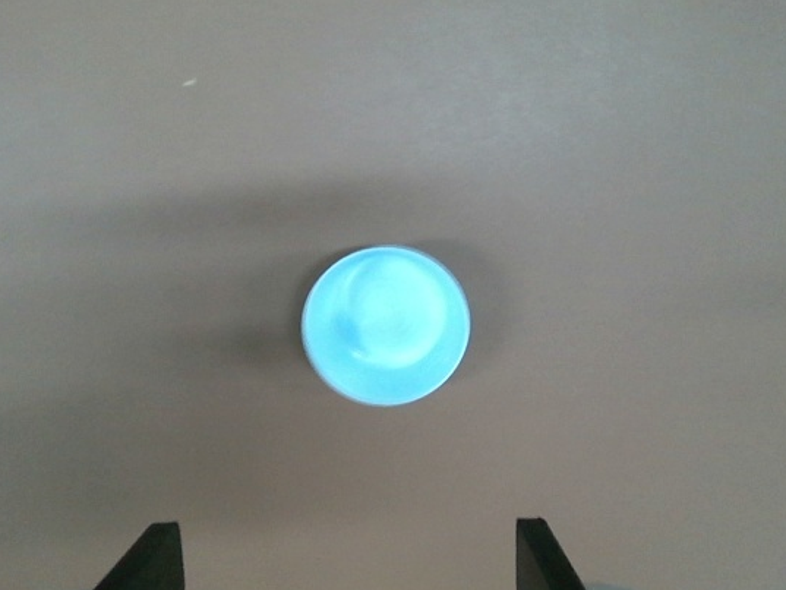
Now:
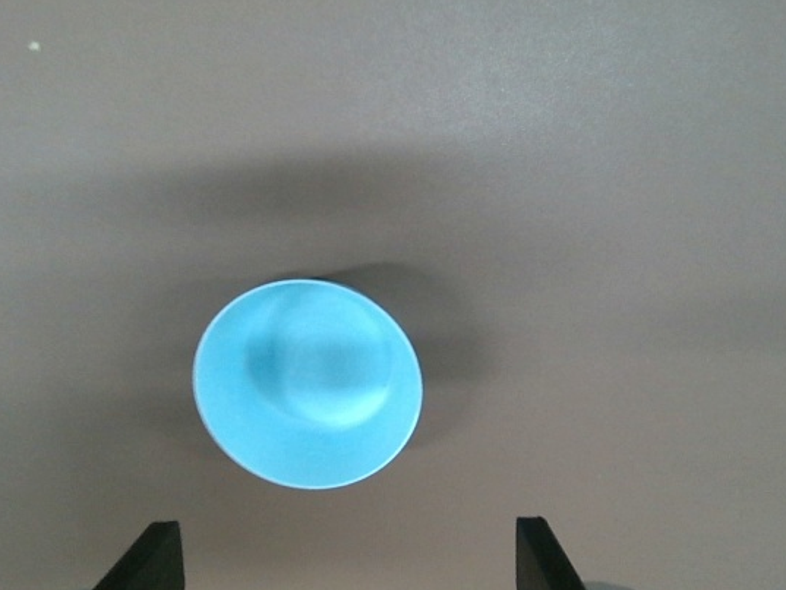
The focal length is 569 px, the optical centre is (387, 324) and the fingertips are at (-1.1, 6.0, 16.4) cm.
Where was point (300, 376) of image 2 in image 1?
[368, 329]
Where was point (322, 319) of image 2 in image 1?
[391, 284]
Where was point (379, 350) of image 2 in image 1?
[436, 308]
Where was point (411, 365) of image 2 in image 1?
[461, 322]
